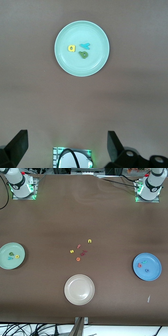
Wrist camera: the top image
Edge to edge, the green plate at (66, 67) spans 7.9 inches.
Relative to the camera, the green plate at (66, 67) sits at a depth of 20.8 inches.
